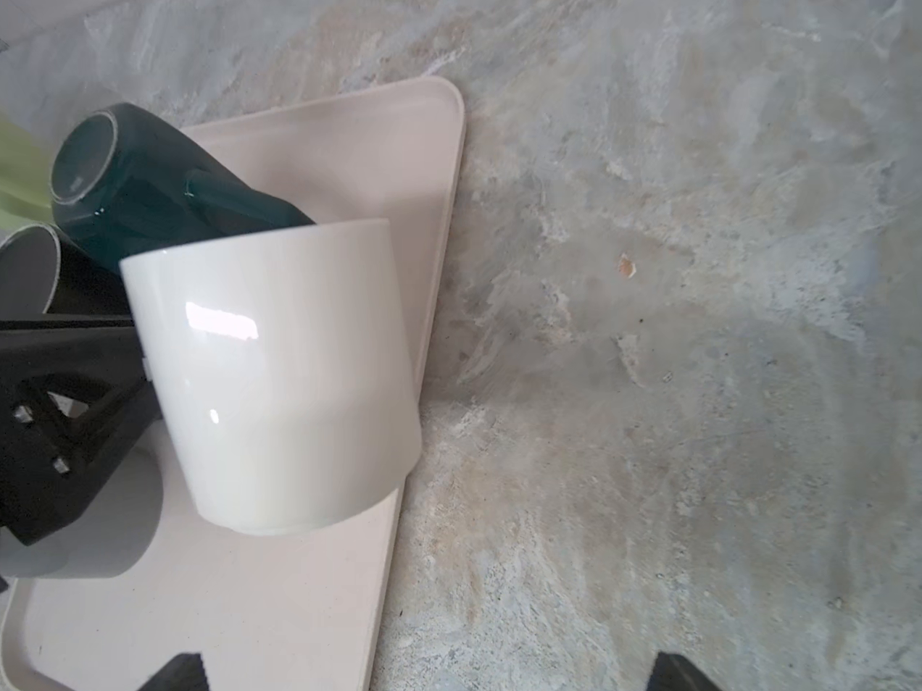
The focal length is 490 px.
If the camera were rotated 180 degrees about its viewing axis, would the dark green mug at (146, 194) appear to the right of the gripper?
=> yes
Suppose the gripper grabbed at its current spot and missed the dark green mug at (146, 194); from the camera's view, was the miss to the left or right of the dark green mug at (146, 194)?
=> right
